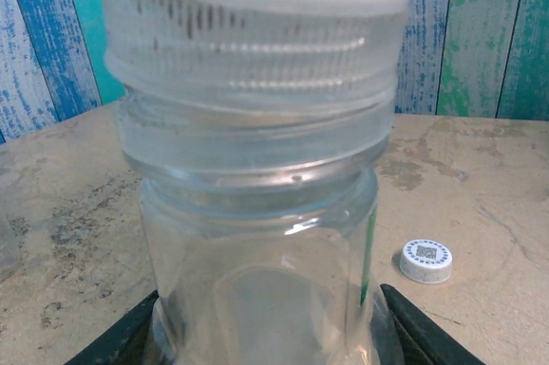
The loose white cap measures 3.0 centimeters across.
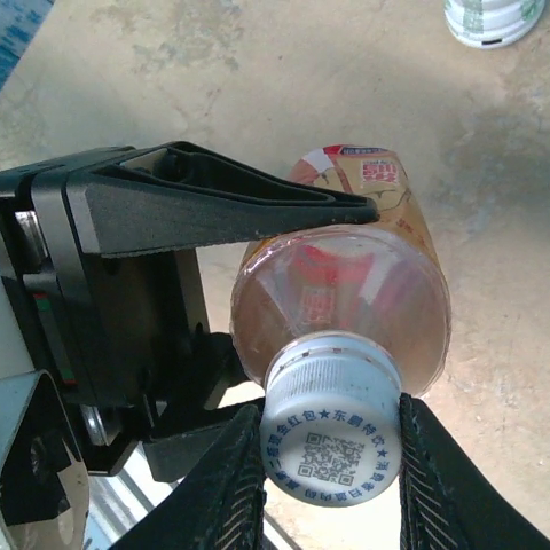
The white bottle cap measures 2.6 centimeters across.
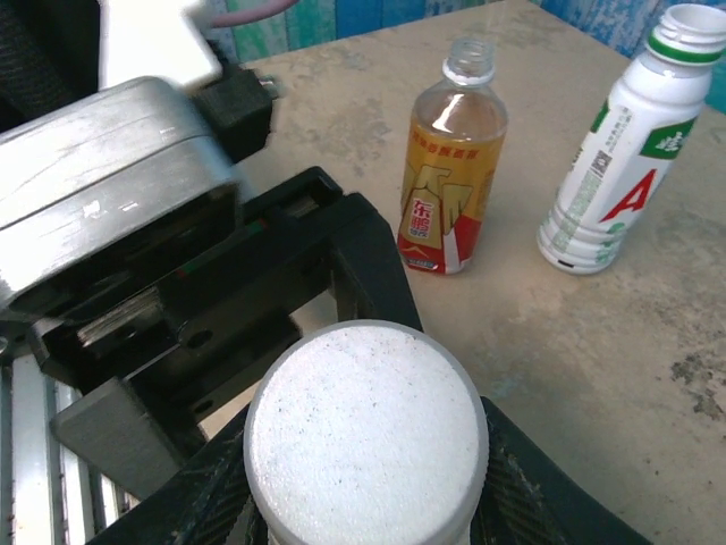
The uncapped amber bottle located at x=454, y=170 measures 6.1 centimeters across.
